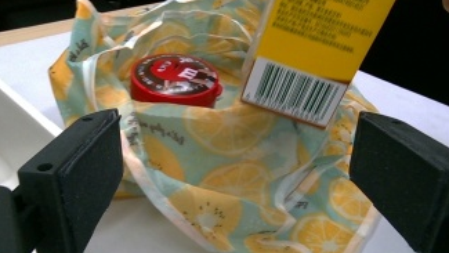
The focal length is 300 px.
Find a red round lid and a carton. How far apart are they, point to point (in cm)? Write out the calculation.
Red round lid: pixel (176, 82), depth ≈ 20.6 cm
Carton: pixel (328, 32), depth ≈ 11.2 cm
Gap across the image ≈ 7.0 cm
Depth gap = 20.6 - 11.2 = 9.4 cm
Distance = sqrt(gap across the image^2 + depth gap^2) = sqrt(7.0^2 + 9.4^2) = 11.7 cm
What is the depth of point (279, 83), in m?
0.123
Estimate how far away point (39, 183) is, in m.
0.066
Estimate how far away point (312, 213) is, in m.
0.221
